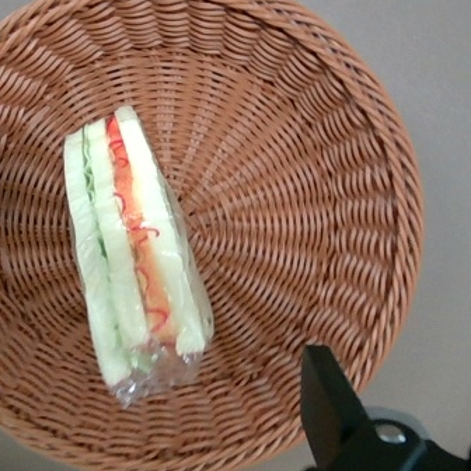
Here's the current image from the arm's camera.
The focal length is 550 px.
* **remaining TCP advance to the plastic-wrapped sandwich:** 82 mm
* **the basket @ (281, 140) offset from the fingertips along pointing direction:** 184 mm
* **the basket L/R of the jaws:** right
